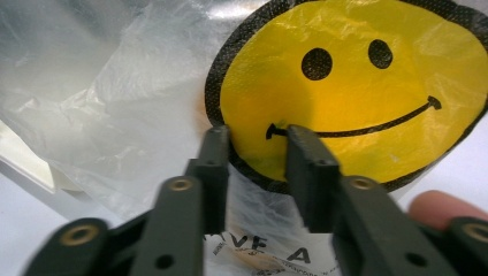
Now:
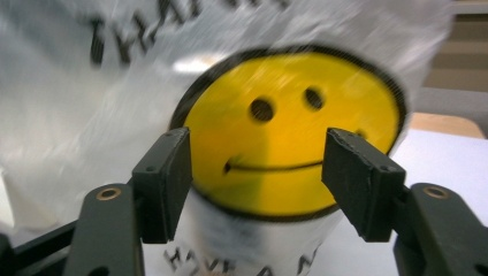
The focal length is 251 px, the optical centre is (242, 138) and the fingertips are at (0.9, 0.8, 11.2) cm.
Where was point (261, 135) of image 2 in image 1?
[311, 95]
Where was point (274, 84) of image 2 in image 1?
[332, 36]
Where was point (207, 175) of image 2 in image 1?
[243, 142]
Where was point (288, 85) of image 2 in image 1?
[350, 37]
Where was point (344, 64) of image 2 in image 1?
[426, 11]
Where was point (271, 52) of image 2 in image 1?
out of view
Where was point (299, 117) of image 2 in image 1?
[359, 76]
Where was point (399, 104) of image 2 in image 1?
out of view
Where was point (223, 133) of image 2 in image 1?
[266, 94]
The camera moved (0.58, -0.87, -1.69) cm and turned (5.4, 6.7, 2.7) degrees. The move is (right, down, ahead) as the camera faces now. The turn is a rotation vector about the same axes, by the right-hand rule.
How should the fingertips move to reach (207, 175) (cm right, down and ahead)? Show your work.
Match in image 1: (243, 142)
Lens distortion: small
Without the rotation = (243, 142) rotated by (-5.4, -6.7, -2.7) degrees = (214, 167)
Disparity in y = 167 - 175 = -8 px, too small to triangulate
Depth ≈ 13.6 cm
Right of the camera = (x - centre x) * depth / focal length = (207 - 242) * 13.6 / 251 = -1.9 cm
Down from the camera = (y - centre y) * depth / focal length = (175 - 138) * 13.6 / 251 = 2.0 cm
From the fingertips = (right, down, depth) - fingertips = (-1.9, 2.0, 13.6) - (0.9, 0.8, 11.2) = (-2.8, 1.2, 2.4) cm
Between the fingers? no
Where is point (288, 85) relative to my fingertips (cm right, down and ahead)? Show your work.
Match in image 1: (350, 37)
Lens distortion: small
Without the rotation = (350, 37) rotated by (-5.4, -6.7, -2.7) degrees = (310, 63)
Disparity in x = 310 - 288 = 22 px
Pixels from centre = 310 - 242 = 68 px
Depth = (focal length * move right - pixels from centre * move ahead) / disparity = (251 * 0.58 - 68 * (-1.69)) / 22 = (145.58 - (-114.92)) / 22 = 260.5 / 22 = 11.8 cm
Right of the camera = (x - centre x) * depth / focal length = (288 - 242) * 11.8 / 251 = 2.2 cm
Down from the camera = (y - centre y) * depth / focal length = (85 - 138) * 11.8 / 251 = -2.5 cm
From the fingertips = (right, down, depth) - fingertips = (2.2, -2.5, 11.8) - (0.9, 0.8, 11.2) = (1.3, -3.3, 0.6) cm
Between the fingers? no
